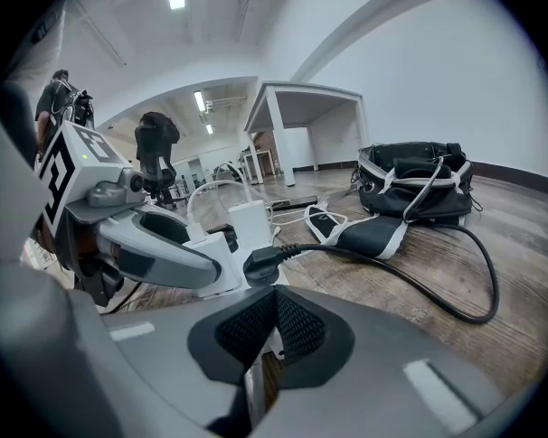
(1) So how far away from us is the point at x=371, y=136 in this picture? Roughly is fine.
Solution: 1.06 m.
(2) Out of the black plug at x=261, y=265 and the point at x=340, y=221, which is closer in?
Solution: The black plug at x=261, y=265.
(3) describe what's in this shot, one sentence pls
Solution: A fisheye view past grey gripper jaws toward a black plug and cable, white adapters, a shoe and a bag on the floor of a white-walled room, with a second gripper carrying a black-and-white marker on the left.
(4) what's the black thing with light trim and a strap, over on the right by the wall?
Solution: a black bag
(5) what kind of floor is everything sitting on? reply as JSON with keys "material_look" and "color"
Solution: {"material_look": "wood planks", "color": "greyish brown"}
